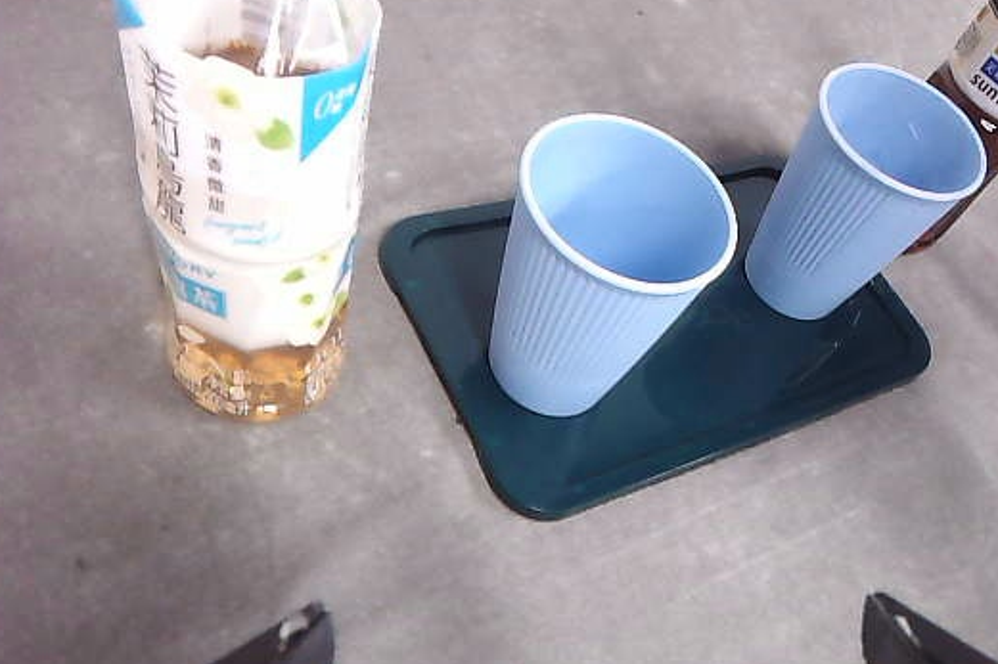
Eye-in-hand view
forward distance from fingertips along the gripper's pointing direction to the jasmine tea bottle at pixel 251,169 ... 13.3 cm
the jasmine tea bottle at pixel 251,169 height off gripper centerline, wrist view ... 5.2 cm up
side shift to align with the jasmine tea bottle at pixel 251,169 ... 9.3 cm to the left
